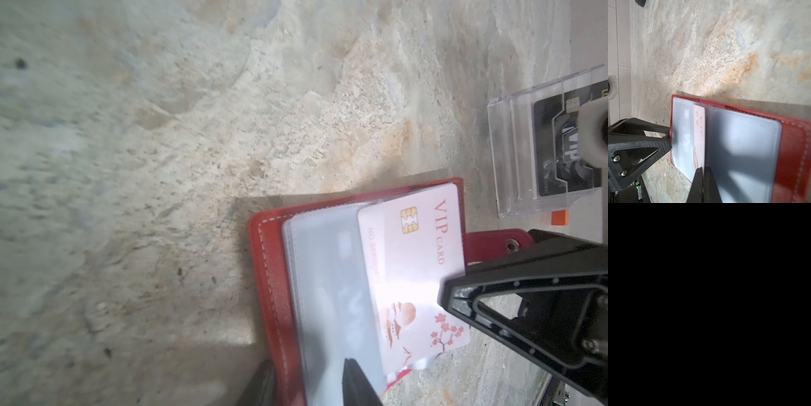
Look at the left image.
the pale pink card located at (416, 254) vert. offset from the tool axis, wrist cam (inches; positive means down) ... -0.6
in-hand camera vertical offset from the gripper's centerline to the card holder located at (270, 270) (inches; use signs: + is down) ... -1.3
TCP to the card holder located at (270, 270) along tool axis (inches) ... 0.6
